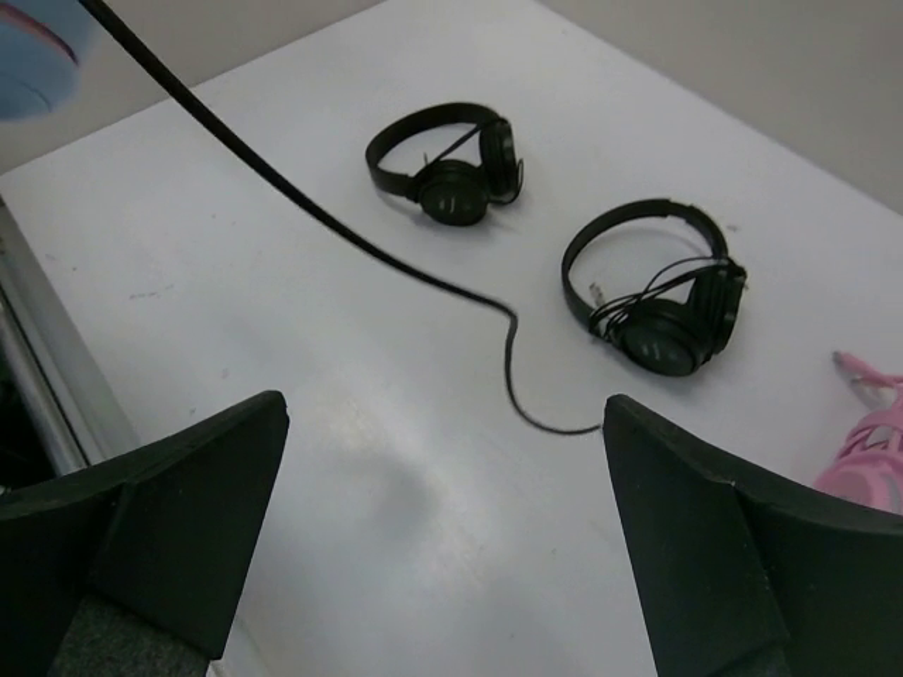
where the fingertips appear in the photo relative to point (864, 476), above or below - above
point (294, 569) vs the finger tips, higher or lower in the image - lower
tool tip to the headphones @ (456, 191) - 39.4 cm
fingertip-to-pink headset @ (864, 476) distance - 32.5 cm
